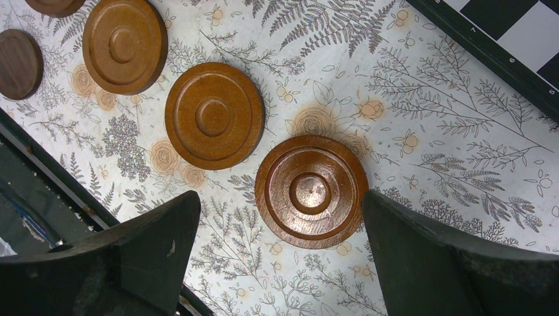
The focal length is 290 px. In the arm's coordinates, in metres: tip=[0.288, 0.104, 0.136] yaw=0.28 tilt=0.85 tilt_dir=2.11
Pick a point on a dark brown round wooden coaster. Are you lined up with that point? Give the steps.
Dark brown round wooden coaster: pixel (311, 189)
Spot straight below the gripper: (319, 172)
Gap right in the image ≈ -0.008 m
Gap up in the image ≈ -0.016 m
Image right, in the arm's axes = (cos(yaw), sin(yaw)) = (cos(0.28), sin(0.28)) = (0.961, 0.276)
Image up, in the arm's axes = (-sin(yaw), cos(yaw)) = (-0.276, 0.961)
Move = gap right × image right + gap up × image up = -0.008 × (0.961, 0.276) + (-0.016) × (-0.276, 0.961) = (-0.003, -0.018) m
New position = tip + move = (0.288, 0.104) + (-0.003, -0.018) = (0.285, 0.086) m
Length of the move = √((-0.003)² + (-0.018)²) = 0.018 m
Lined up (within 0.02 m)? 0.018 < 0.02, so yes
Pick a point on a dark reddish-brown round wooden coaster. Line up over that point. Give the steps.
Dark reddish-brown round wooden coaster: pixel (124, 32)
Spot straight below the gripper: (319, 172)
Gap right in the image ≈ -0.218 m
Gap up in the image ≈ 0.152 m
Image right, in the arm's axes = (cos(yaw), sin(yaw)) = (cos(0.28), sin(0.28)) = (0.961, 0.276)
Image up, in the arm's axes = (-sin(yaw), cos(yaw)) = (-0.276, 0.961)
Move = gap right × image right + gap up × image up = -0.218 × (0.961, 0.276) + 0.152 × (-0.276, 0.961) = (-0.251, 0.086) m
New position = tip + move = (0.288, 0.104) + (-0.251, 0.086) = (0.037, 0.190) m
Length of the move = √((-0.251)² + 0.086²) = 0.265 m
Lined up before moving (within 0.02 m)? 0.265 ≥ 0.02, so no
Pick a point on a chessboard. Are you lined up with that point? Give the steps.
Chessboard: pixel (505, 29)
Spot straight below the gripper: (319, 172)
Gap right in the image ≈ 0.140 m
Gap up in the image ≈ 0.111 m
Image right, in the arm's axes = (cos(yaw), sin(yaw)) = (cos(0.28), sin(0.28)) = (0.961, 0.276)
Image up, in the arm's axes = (-sin(yaw), cos(yaw)) = (-0.276, 0.961)
Move = gap right × image right + gap up × image up = 0.140 × (0.961, 0.276) + 0.111 × (-0.276, 0.961) = (0.104, 0.145) m
New position = tip + move = (0.288, 0.104) + (0.104, 0.145) = (0.392, 0.249) m
Length of the move = √(0.104² + 0.145²) = 0.178 m
Lined up (within 0.02 m)? 0.178 ≥ 0.02, so no
